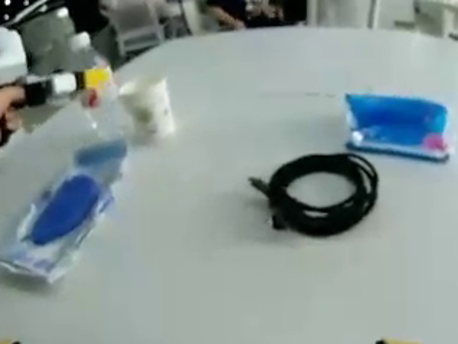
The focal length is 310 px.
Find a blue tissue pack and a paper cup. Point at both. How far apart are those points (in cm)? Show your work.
Blue tissue pack: pixel (402, 125), depth ≈ 28.5 cm
Paper cup: pixel (147, 100), depth ≈ 37.3 cm
Offset in the image plane ≈ 30.5 cm
Depth offset = 37.3 − 28.5 = 8.8 cm
Straight-line distance = √(offset in the image plane² + depth offset²) = √(30.5² + 8.8²) = 31.7 cm
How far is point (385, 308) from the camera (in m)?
0.170
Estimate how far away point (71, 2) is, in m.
2.617
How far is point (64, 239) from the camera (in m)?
0.297
